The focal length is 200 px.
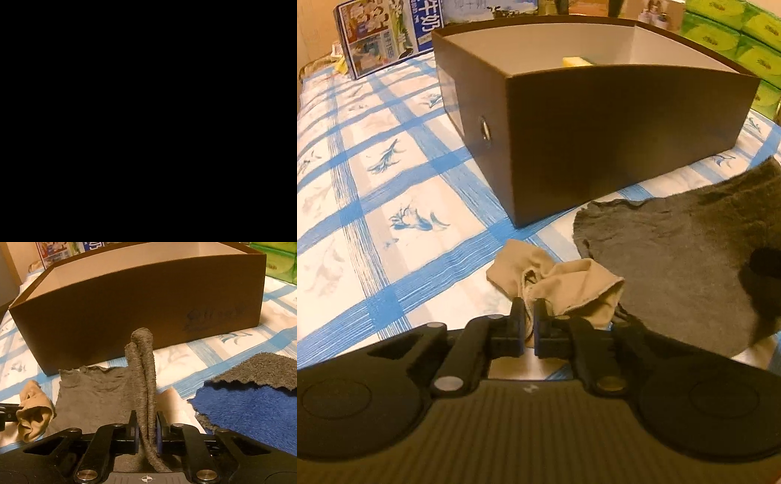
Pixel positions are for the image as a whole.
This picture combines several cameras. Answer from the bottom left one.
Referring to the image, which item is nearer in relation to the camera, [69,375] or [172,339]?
[69,375]

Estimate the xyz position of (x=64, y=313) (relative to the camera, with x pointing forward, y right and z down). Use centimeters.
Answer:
(22.4, -9.9, -5.8)

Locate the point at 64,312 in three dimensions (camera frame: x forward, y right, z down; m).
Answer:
(0.221, -0.100, -0.061)

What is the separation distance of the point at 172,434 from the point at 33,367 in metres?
0.29

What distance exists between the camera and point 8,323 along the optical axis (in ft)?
1.62

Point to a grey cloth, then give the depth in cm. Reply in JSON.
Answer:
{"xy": [93, 394], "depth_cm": 22.9}

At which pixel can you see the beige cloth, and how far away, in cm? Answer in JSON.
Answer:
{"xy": [34, 416], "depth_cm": 20.7}

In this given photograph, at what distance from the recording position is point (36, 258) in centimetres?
128.4

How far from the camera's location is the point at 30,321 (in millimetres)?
219

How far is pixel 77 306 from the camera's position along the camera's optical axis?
22.1 centimetres

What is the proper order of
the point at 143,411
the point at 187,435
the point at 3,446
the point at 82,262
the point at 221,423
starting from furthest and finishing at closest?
the point at 82,262
the point at 3,446
the point at 221,423
the point at 143,411
the point at 187,435

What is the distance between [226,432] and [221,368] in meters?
0.16

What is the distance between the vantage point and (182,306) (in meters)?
0.24

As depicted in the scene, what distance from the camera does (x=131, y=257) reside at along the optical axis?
410mm

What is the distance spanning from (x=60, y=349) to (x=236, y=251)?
12.21 inches

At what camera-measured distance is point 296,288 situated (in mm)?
365

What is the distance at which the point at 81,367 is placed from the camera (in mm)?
272

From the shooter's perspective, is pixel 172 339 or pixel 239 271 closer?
pixel 239 271

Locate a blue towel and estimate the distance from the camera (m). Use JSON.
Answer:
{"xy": [270, 424], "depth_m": 0.136}

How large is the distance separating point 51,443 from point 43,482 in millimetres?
31
